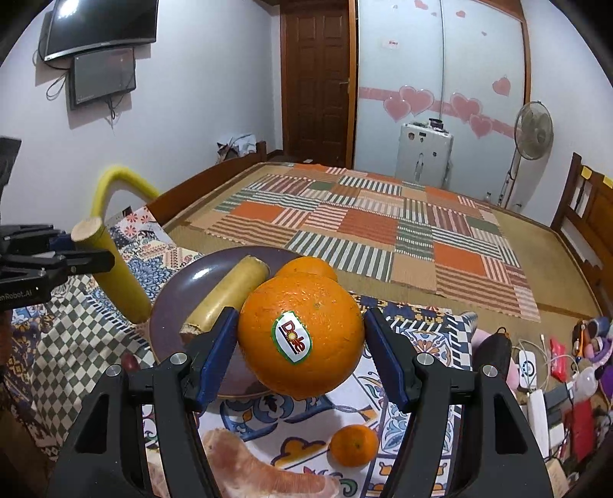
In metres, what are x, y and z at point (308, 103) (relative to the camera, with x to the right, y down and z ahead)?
(0.110, -1.668, 2.245)

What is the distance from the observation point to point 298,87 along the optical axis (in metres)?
2.164

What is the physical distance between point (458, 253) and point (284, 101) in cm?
251.6

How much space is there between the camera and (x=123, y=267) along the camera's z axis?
0.166m

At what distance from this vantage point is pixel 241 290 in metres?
0.211

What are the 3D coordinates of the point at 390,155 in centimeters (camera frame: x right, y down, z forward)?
(76.1, -82.3, 174.9)

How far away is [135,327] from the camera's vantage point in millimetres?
214

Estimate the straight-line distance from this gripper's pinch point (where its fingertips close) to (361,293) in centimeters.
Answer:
40.3

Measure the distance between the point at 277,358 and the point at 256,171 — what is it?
120.1 cm

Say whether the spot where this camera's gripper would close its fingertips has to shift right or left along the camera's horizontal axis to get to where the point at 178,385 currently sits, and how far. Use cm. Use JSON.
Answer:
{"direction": "left", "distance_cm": 4.0}

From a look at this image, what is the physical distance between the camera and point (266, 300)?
0.339 feet

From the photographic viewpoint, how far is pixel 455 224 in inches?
29.60

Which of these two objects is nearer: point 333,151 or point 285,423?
point 285,423

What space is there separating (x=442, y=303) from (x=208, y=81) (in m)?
1.997

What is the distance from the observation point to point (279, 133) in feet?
8.484

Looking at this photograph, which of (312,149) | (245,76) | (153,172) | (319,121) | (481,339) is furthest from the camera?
(312,149)

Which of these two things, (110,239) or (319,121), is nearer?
(110,239)

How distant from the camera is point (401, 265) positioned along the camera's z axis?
57.6cm

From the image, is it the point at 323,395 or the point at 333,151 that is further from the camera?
the point at 333,151

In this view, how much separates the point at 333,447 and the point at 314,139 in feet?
9.073

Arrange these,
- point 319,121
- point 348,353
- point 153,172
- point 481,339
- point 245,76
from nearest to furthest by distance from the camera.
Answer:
point 348,353
point 481,339
point 153,172
point 245,76
point 319,121

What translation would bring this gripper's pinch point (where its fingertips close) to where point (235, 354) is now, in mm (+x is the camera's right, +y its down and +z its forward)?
(-57, 53, 64)

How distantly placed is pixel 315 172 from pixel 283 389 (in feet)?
3.776

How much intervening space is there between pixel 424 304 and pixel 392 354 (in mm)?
466

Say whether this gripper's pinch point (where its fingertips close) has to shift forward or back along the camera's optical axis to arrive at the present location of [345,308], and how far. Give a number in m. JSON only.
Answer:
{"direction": "back", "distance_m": 0.025}

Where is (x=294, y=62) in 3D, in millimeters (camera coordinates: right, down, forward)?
(-56, -2122, 1985)

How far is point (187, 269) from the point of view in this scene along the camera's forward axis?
0.261 meters
